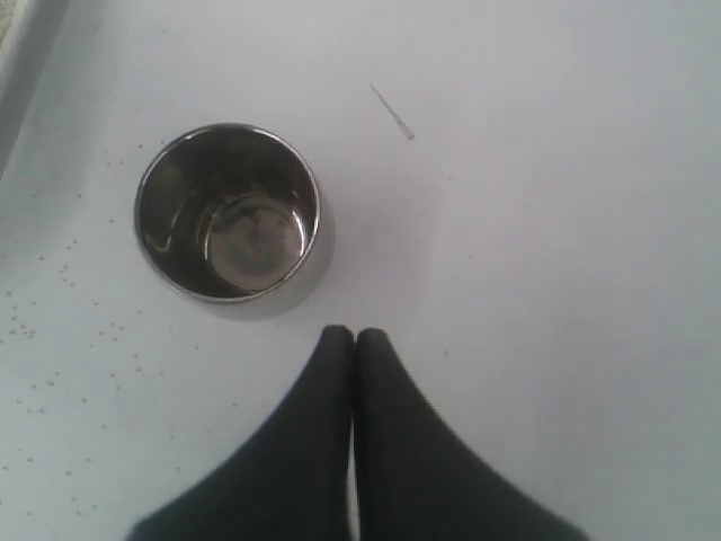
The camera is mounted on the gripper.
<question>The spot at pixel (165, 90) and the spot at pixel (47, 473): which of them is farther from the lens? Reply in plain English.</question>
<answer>From the camera's viewpoint, the farther of the spot at pixel (165, 90) and the spot at pixel (47, 473) is the spot at pixel (165, 90).</answer>
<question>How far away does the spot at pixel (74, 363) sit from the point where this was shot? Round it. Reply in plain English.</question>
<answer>The spot at pixel (74, 363) appears at a camera distance of 27 centimetres.</answer>
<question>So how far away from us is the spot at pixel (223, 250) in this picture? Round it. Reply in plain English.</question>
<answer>The range from the camera to the spot at pixel (223, 250) is 28 centimetres.</answer>
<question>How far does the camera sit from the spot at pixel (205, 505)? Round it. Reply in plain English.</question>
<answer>The camera's distance to the spot at pixel (205, 505) comes out to 6 centimetres.</answer>
